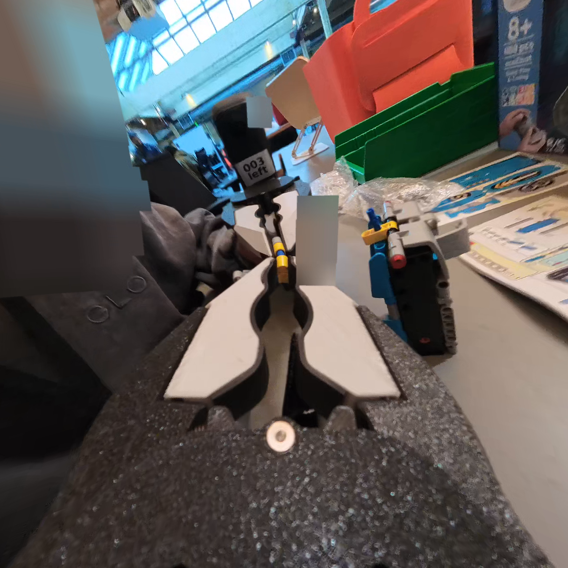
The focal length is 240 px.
the table at (491, 399) depth (centimeters) = 16
distance camera to the point at (207, 19) (centimeters) = 460
depth reading for the point at (429, 375) (centimeters) = 7
nearer to lens (the point at (214, 243) / the point at (407, 473)) = point at (407, 473)
the point at (522, 209) depth (centimeters) = 28
estimated depth of the point at (27, 356) (centimeters) = 22
